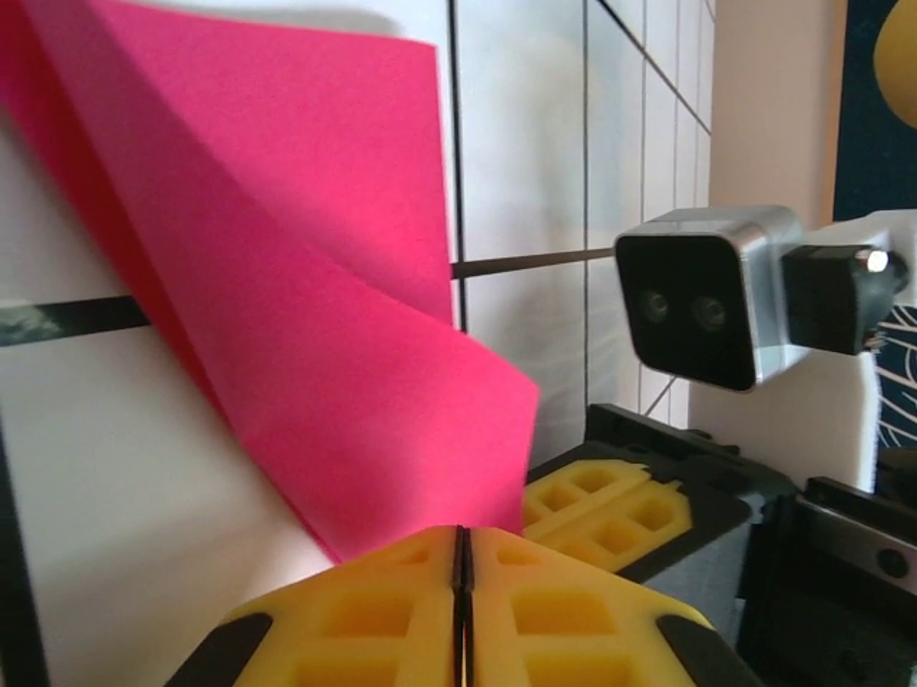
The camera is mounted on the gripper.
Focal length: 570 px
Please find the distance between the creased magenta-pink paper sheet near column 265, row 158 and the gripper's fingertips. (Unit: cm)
about 7.0 centimetres
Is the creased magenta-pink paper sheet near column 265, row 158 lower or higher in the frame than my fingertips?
higher
